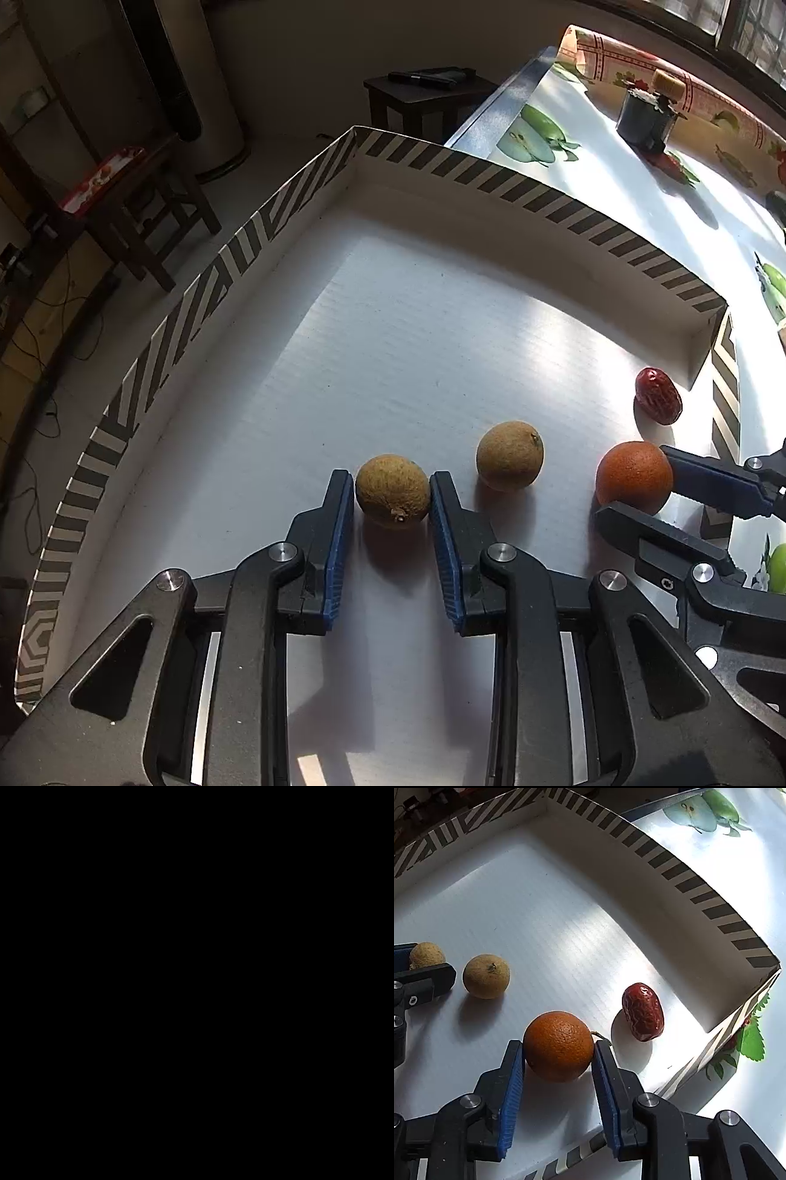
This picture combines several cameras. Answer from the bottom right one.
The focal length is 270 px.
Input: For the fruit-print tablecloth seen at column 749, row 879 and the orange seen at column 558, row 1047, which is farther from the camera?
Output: The fruit-print tablecloth
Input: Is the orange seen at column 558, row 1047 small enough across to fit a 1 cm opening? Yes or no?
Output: No
